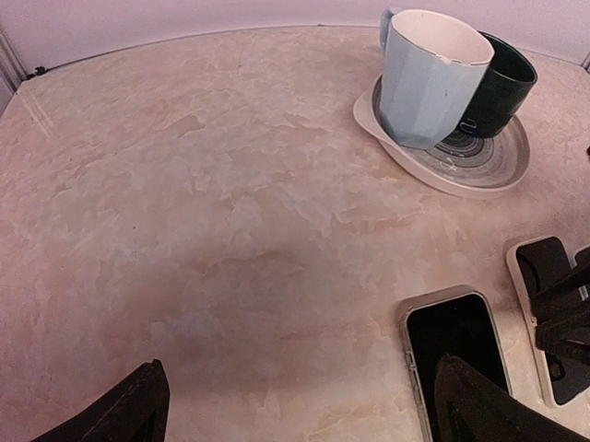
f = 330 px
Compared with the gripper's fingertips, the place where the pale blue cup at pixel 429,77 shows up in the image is higher.
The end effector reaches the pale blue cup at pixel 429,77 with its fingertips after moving 3.7 inches right, 3.5 inches up and 6.4 inches forward.
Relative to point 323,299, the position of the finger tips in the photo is lower.
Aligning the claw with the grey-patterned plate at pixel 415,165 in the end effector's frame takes 4.0 inches right and 0.5 inches up.
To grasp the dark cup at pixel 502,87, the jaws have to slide right.
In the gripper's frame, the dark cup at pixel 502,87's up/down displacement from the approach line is 3.6 inches up.
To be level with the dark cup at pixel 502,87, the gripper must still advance 7.7 inches.
